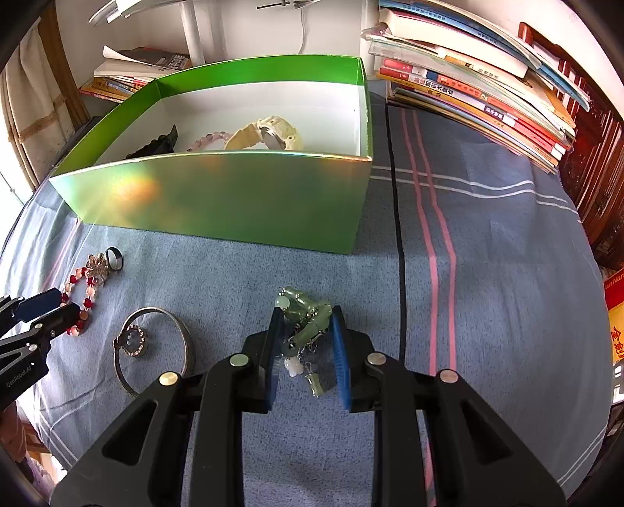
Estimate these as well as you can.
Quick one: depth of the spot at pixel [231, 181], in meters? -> 0.108 meters
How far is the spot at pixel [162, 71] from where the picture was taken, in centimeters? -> 30.2 centimeters
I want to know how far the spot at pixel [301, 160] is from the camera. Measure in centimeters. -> 9.2 centimeters
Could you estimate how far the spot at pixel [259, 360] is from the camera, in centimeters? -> 7.7 centimeters
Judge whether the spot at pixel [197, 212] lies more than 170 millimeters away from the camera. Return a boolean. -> false
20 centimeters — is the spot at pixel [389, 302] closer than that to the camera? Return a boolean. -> true
